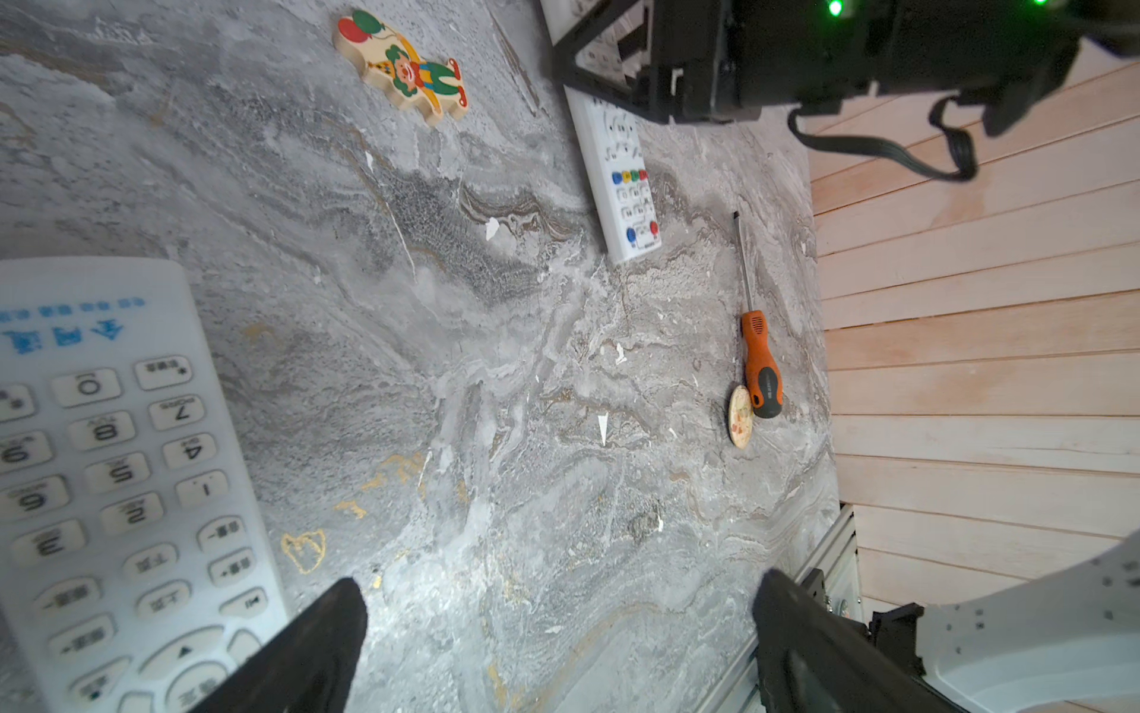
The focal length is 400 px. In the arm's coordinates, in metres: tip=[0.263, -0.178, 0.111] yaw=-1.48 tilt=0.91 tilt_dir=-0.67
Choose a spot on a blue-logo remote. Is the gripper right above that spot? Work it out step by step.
Blue-logo remote: at (118, 481)
Going straight down, the gripper lands at: (393, 527)
Offset right in the picture: about -0.079 m
Offset up in the picture: about 0.025 m
Picture right, in the arm's axes = (cos(yaw), sin(yaw)) = (cos(-1.48), sin(-1.48)) = (0.091, -0.996)
Picture up, in the arm's axes = (-sin(yaw), cos(yaw)) = (0.996, 0.091)
Move = offset right * picture right + offset up * picture up = -0.079 * (0.091, -0.996) + 0.025 * (0.996, 0.091) = (0.018, 0.081) m
Target = tip + move = (0.263, -0.178) + (0.018, 0.081) = (0.281, -0.097) m
Distance to move = sqrt(0.018^2 + 0.081^2) = 0.083 m
Lined up (within 0.02 m)? 0.083 >= 0.02, so no
